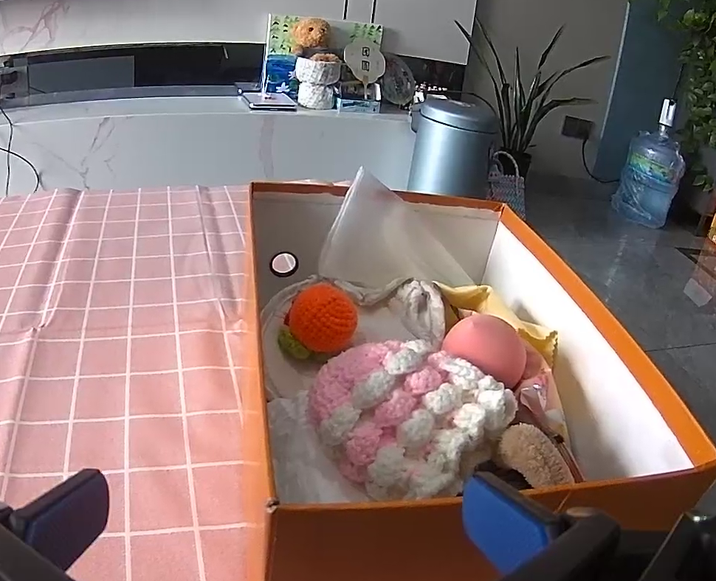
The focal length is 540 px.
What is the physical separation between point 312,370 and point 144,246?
0.29 m

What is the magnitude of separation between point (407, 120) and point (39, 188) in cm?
116.8

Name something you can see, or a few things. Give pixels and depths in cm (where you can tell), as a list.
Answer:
- water bottle (648, 169)
- grey bin (452, 144): 156.9 cm
- orange box (371, 549): 17.7 cm
- brown furry toy (537, 457): 24.0 cm
- peach-coloured soft toy (486, 346): 31.2 cm
- orange crocheted ball (323, 318): 33.2 cm

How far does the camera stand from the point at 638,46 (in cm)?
208.5

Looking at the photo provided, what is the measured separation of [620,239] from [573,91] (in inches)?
25.81

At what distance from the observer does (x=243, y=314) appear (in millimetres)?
458

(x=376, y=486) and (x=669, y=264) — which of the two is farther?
(x=669, y=264)

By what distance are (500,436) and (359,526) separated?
112mm

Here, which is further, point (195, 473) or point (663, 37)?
point (663, 37)

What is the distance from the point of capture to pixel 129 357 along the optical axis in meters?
0.39

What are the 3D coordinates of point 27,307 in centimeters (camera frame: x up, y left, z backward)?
(-0.9, 28.3, -41.9)

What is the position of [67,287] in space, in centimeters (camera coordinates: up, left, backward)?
(0.7, 26.2, -45.5)

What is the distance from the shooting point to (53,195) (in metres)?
0.64

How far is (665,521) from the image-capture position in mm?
209

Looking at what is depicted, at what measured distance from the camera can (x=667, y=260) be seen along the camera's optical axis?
1963 millimetres

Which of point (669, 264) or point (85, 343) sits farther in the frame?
point (669, 264)

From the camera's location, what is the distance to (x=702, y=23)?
191.5cm

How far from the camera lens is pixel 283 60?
1.72 metres
